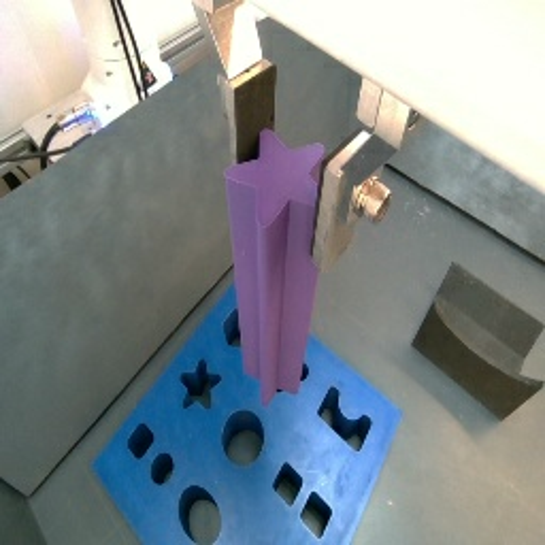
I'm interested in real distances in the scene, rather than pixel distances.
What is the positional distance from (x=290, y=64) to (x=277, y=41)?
0.114 ft

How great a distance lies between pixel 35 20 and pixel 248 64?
0.778 metres

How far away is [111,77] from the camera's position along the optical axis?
20.49 inches

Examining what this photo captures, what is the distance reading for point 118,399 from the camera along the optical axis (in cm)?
41.2

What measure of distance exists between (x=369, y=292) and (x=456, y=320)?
11.8cm

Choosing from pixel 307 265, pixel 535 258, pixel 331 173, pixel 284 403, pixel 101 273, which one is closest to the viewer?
pixel 331 173

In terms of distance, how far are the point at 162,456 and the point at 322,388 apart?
175 millimetres

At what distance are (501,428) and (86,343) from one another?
0.495 m

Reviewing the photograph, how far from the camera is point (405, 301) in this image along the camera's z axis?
0.477 metres

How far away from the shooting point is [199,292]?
46.9 cm

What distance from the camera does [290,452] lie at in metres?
0.333

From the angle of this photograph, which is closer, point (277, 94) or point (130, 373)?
point (130, 373)

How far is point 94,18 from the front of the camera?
18.65 inches

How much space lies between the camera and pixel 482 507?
353mm

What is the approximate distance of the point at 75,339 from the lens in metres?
0.380

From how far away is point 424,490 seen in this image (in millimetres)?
361

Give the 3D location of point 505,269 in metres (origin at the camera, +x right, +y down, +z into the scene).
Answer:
(0.364, -0.006, 0.502)

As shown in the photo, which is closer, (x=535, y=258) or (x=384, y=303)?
(x=384, y=303)

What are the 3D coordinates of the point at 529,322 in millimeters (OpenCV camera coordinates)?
(335, 46, 420)

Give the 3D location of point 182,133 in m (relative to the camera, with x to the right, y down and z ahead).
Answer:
(-0.115, -0.145, 0.454)

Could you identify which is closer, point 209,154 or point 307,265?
point 307,265

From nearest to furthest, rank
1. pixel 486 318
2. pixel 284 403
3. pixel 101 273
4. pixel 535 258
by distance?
1. pixel 284 403
2. pixel 101 273
3. pixel 486 318
4. pixel 535 258

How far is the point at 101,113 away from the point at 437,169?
574 mm
